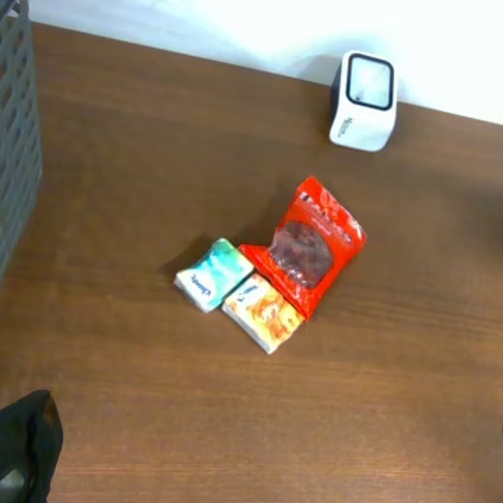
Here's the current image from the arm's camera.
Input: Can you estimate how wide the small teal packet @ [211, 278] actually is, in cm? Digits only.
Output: 4.7
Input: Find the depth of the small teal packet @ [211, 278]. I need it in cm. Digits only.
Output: 48.6
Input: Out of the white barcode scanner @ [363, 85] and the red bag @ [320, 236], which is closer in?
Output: red bag
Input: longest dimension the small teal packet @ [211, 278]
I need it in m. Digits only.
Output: 0.072
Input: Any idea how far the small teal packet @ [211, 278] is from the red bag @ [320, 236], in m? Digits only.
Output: 0.142
